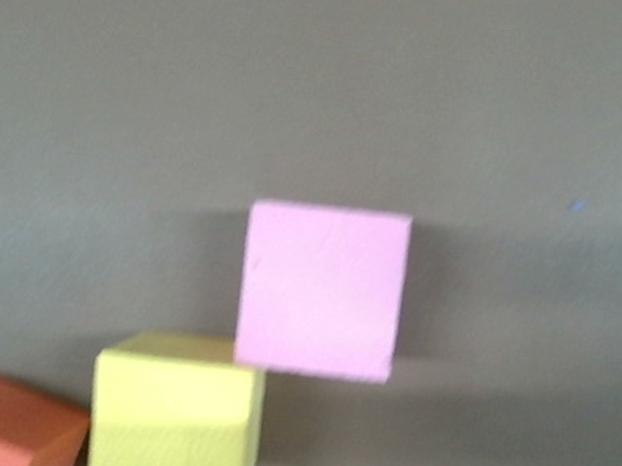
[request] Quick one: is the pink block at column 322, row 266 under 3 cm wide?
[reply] no
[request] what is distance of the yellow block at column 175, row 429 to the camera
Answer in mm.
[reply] about 233 mm
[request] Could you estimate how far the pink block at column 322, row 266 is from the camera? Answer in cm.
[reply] about 23 cm
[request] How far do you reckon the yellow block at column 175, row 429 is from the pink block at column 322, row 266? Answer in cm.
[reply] about 8 cm
